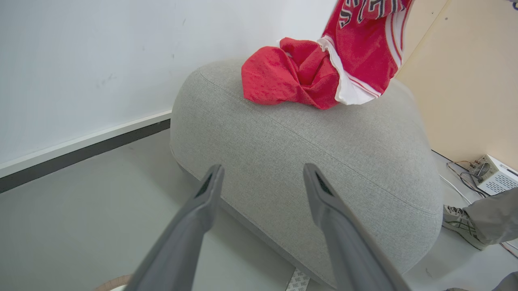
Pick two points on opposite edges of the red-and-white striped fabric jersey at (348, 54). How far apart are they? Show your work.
Physical span ≈ 23.1 cm
Opposite edges: (252, 54), (402, 54)
Span in pixels = 402 - 252 = 150 px
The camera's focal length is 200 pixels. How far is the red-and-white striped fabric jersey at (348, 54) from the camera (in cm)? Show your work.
Distance from the camera = focal length × physical span / span in pixels = 200 × 23.1 / 150 = 30.8 cm
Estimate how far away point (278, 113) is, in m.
0.341
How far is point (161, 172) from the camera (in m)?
0.576
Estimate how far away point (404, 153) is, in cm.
33.8
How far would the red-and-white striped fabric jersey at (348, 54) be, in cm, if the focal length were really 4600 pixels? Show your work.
Distance from the camera = focal length × physical span / span in pixels = 4600 × 23.1 / 150 = 708.4 cm
